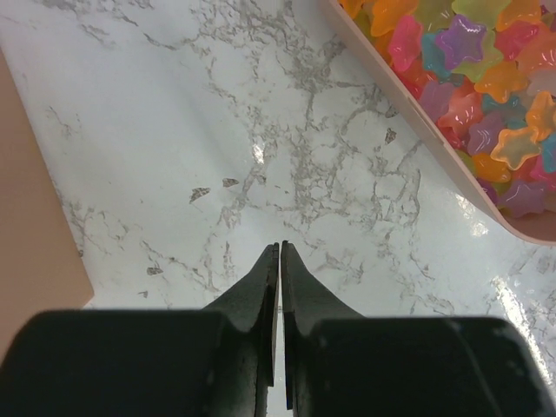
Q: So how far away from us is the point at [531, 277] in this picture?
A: Approx. 0.207 m.
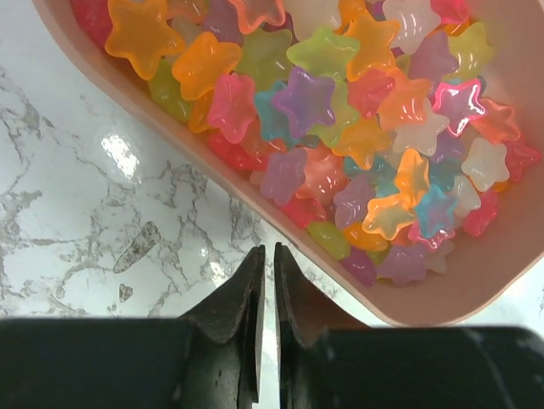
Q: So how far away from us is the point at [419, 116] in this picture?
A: Approx. 0.135 m.
